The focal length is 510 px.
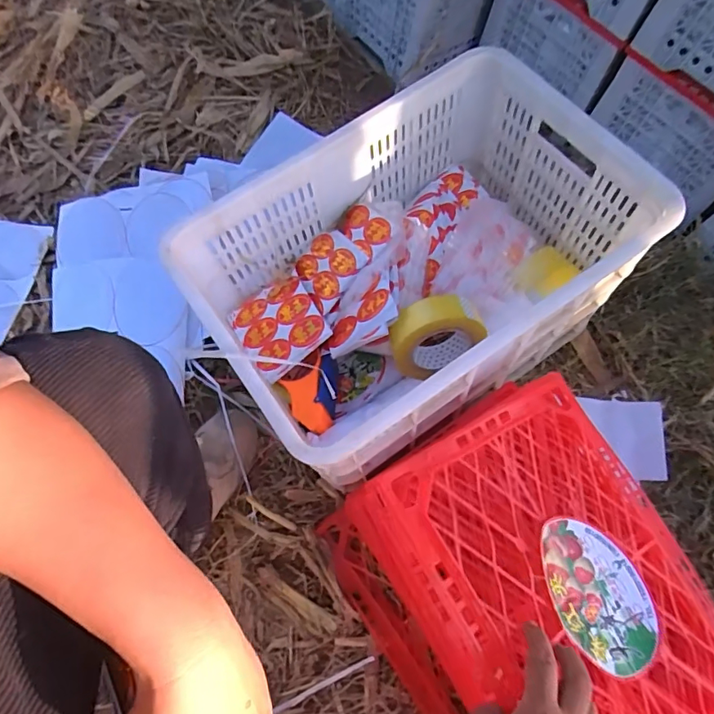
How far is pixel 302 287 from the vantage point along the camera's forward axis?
73.1cm

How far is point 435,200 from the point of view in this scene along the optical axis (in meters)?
0.81

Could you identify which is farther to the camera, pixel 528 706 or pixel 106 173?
pixel 106 173

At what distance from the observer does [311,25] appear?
3.530ft

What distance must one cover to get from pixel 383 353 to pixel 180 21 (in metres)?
0.86

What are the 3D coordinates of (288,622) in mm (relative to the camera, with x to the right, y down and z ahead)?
(-96, 373, 712)

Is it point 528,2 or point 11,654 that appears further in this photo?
point 528,2

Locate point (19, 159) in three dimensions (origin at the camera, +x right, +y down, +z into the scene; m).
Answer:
(-0.640, -0.374, 0.962)

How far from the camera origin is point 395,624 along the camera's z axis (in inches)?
27.15

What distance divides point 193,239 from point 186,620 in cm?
47.8

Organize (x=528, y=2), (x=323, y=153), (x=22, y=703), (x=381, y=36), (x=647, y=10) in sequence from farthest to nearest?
(x=381, y=36), (x=528, y=2), (x=647, y=10), (x=323, y=153), (x=22, y=703)

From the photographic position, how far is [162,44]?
3.454ft

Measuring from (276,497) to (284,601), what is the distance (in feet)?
0.47

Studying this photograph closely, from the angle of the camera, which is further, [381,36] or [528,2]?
[381,36]

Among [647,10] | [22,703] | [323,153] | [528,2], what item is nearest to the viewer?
[22,703]

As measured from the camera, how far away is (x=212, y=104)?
1.02 meters

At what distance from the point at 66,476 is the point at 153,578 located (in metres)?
0.08

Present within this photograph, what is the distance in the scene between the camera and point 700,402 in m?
0.77

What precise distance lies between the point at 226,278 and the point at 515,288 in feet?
1.35

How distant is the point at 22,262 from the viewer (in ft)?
2.92

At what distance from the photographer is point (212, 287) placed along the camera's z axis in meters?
0.74

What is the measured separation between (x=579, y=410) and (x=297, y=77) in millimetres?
853

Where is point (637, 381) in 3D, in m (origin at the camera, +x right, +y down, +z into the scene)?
(0.441, 0.039, 0.797)
